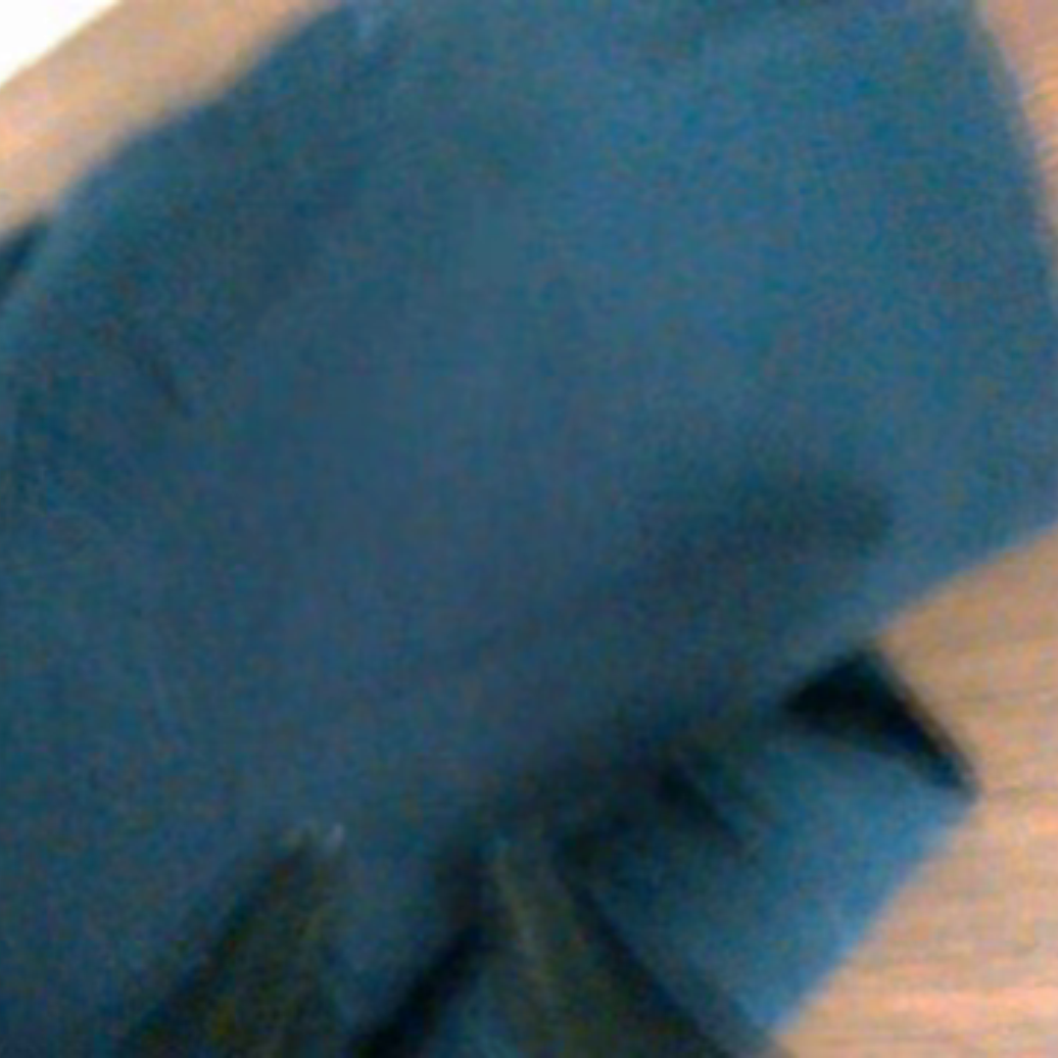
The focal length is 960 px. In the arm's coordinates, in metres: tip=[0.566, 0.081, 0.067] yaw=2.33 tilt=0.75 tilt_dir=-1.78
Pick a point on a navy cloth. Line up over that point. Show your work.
Navy cloth: at (354, 501)
Going straight down, the gripper lands at: (613, 803)
Gap right in the picture ~ -0.048 m
Gap up in the picture ~ 0.054 m
Picture right, in the arm's axes = (cos(yaw), sin(yaw)) = (cos(2.33), sin(2.33)) = (-0.688, 0.725)
Picture up, in the arm's axes = (-sin(yaw), cos(yaw)) = (-0.725, -0.688)
Move = gap right * picture right + gap up * picture up = -0.048 * (-0.688, 0.725) + 0.054 * (-0.725, -0.688) = (-0.006, -0.072) m
Target = tip + move = (0.566, 0.081) + (-0.006, -0.072) = (0.560, 0.009) m
Distance to move = sqrt((-0.006)**2 + (-0.072)**2) = 0.072 m
Lined up before the move (within 0.02 m)? 0.072 >= 0.02, so no
